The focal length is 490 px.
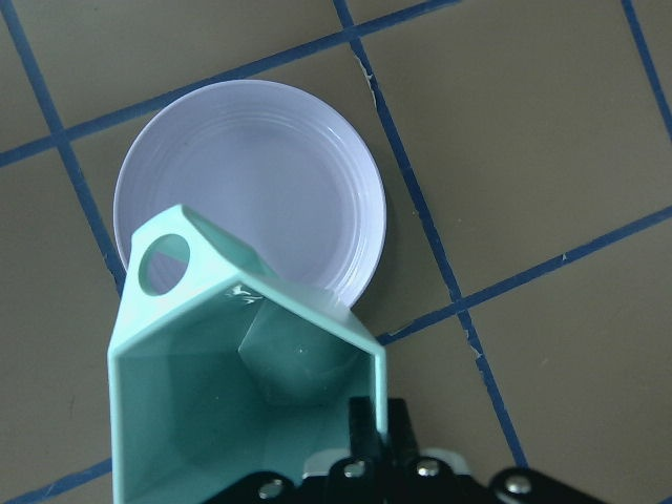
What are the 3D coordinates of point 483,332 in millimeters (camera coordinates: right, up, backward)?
(122, -66, -412)

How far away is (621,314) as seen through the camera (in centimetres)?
42.7

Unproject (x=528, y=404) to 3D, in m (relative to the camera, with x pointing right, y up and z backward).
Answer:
(0.163, -0.129, -0.417)

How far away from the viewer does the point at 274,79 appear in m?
0.390

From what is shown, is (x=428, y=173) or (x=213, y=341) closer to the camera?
(x=213, y=341)

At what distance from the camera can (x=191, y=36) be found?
1.251ft

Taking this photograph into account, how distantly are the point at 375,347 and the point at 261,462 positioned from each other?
0.086m

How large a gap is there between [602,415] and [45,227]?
0.484 metres

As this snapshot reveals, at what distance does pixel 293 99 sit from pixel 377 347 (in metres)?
0.268

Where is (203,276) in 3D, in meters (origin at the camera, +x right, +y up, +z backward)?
(-0.043, -0.007, -0.155)

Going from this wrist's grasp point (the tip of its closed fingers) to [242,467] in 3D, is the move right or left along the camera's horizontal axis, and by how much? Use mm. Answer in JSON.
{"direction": "left", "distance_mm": 50}

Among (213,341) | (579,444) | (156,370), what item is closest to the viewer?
(156,370)

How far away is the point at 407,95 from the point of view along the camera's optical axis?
0.403 m

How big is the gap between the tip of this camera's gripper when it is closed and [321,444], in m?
0.052

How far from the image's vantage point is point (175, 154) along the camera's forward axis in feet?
1.214

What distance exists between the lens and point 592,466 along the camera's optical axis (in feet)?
1.391

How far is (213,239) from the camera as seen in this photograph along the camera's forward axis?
7.03 inches

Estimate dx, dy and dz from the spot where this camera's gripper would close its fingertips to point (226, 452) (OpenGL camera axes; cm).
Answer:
(-5.7, -2.0, -3.1)

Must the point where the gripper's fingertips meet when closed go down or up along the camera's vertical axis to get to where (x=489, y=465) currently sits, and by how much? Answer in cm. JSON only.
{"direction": "down", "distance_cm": 12.2}

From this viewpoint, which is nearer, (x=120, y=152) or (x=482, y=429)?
(x=120, y=152)

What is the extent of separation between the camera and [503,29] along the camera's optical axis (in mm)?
413

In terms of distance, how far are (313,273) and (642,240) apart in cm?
29.2

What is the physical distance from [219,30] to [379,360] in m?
0.333

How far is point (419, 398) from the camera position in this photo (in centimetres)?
40.6

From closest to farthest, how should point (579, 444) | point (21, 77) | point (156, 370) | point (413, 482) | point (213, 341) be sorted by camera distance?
point (413, 482)
point (156, 370)
point (213, 341)
point (21, 77)
point (579, 444)

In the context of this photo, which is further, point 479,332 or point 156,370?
point 479,332

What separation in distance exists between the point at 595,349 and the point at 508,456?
120 millimetres
